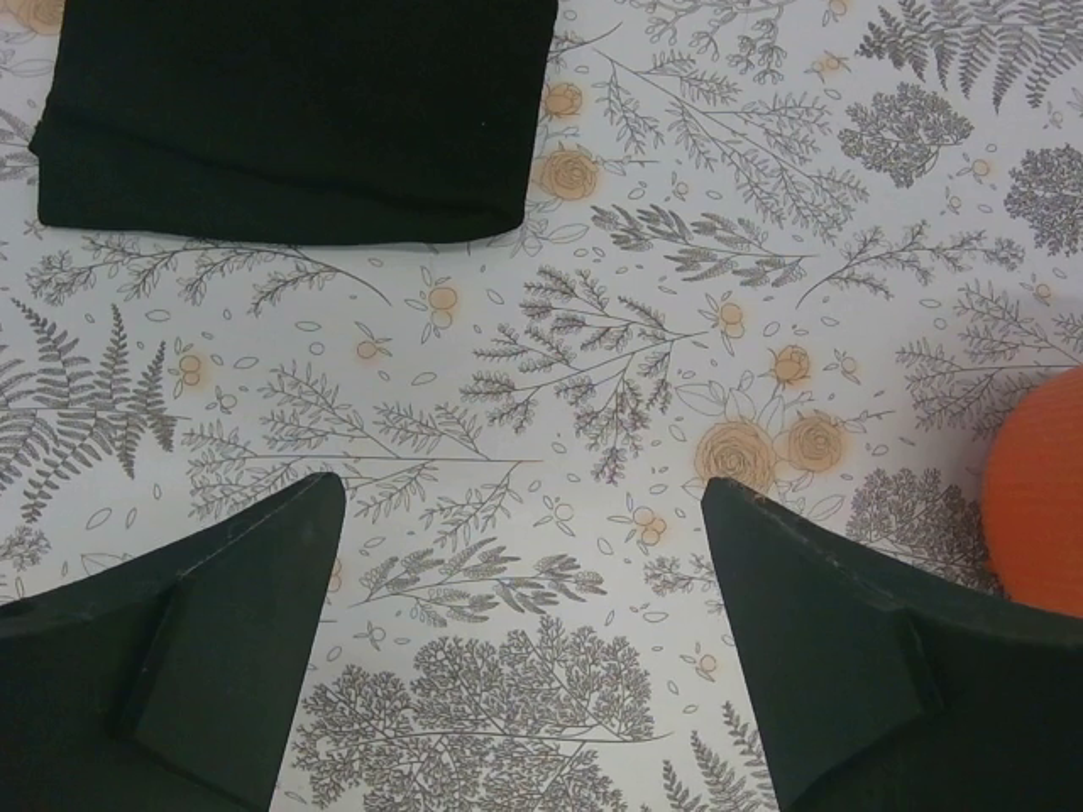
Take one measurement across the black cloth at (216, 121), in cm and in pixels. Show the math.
Actual size ≈ 22.1 cm
Endpoints: (41, 121), (535, 121)
Size in pixels = 535 − 41 = 494 px
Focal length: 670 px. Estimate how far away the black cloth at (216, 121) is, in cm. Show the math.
Depth = focal length × actual size / size in pixels = 670 × 22.1 / 494 = 30.0 cm
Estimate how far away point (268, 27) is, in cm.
30.2
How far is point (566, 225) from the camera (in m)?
0.32
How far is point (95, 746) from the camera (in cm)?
6.7
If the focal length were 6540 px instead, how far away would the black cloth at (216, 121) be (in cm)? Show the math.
Depth = focal length × actual size / size in pixels = 6540 × 22.1 / 494 = 292.6 cm
